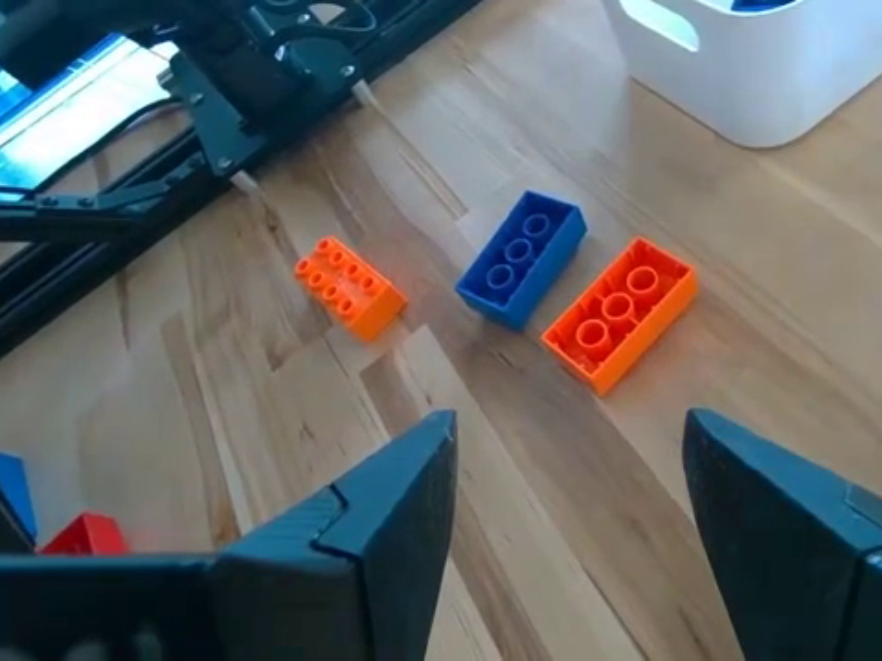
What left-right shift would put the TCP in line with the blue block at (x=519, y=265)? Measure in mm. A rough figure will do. Left 12 mm.
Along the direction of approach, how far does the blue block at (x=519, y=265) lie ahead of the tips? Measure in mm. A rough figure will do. Approx. 183 mm.
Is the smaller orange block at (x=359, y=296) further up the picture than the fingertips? Yes.
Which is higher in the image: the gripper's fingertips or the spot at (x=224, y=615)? The gripper's fingertips.
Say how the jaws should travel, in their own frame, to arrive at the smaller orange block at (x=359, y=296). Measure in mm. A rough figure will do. Left 96 mm, down 37 mm and forward 202 mm.
